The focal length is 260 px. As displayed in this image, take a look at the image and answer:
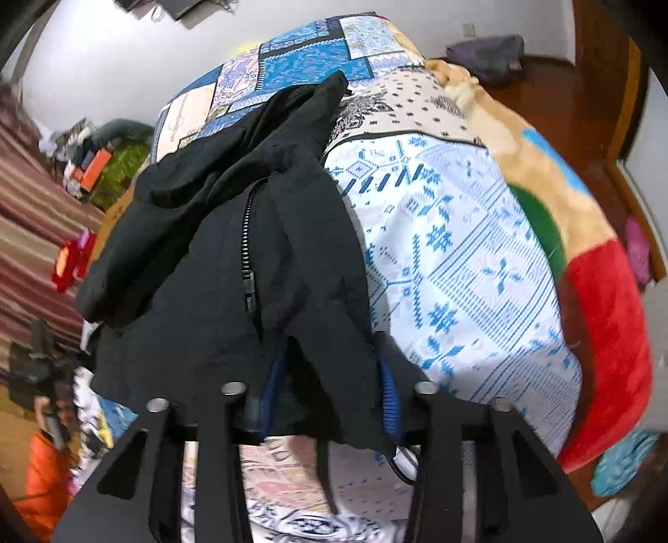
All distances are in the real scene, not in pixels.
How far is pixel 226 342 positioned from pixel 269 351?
0.122 ft

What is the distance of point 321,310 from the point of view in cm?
10.7

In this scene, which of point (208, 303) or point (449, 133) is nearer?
point (208, 303)

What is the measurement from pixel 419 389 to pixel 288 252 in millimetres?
82

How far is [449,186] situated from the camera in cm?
12.1

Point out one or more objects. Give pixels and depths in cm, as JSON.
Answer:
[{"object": "zipper", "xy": [246, 248], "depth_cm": 12.6}]

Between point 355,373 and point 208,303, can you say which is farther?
point 208,303

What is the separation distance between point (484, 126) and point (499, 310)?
0.604ft

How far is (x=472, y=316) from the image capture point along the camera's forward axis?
0.093 meters

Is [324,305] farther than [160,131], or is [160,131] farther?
[160,131]

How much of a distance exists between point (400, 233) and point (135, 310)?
0.206m

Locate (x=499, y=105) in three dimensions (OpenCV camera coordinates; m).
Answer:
(0.198, -0.196, 0.196)

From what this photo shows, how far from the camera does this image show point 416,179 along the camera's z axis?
0.416 ft

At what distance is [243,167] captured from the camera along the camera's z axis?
0.162 m

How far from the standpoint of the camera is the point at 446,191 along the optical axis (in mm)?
119

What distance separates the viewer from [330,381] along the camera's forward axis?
0.098 m

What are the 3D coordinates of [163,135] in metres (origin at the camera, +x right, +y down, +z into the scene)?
(-0.468, -0.401, 0.544)

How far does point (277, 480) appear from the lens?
0.111 metres
